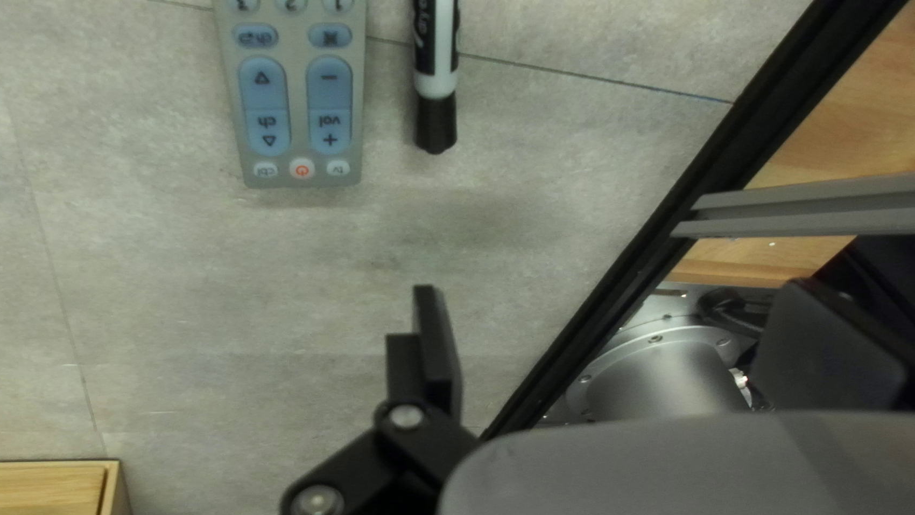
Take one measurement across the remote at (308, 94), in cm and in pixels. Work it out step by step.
Real size ~ 4.6 cm
Opposite edges: (229, 94), (363, 94)
Apparent size = 363 - 229 = 134 px
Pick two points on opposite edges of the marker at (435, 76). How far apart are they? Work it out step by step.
Real size ~ 1.5 cm
Opposite edges: (414, 77), (456, 76)
Apparent size = sqrt((456 - 414)**2 + (77 - 76)**2) = 42 px
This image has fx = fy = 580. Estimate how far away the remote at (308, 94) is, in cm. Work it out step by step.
Depth = focal length * real size / apparent size = 580 * 4.6 / 134 = 19.9 cm
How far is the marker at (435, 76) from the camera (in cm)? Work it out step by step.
Depth = focal length * real size / apparent size = 580 * 1.5 / 42 = 20.7 cm
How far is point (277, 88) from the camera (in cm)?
19.9
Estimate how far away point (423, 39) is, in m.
0.199
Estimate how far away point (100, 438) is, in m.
0.412
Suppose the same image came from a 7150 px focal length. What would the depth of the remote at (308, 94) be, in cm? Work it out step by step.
Depth = focal length * real size / apparent size = 7150 * 4.6 / 134 = 245.4 cm
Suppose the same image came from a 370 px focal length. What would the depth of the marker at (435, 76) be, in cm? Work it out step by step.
Depth = focal length * real size / apparent size = 370 * 1.5 / 42 = 13.2 cm
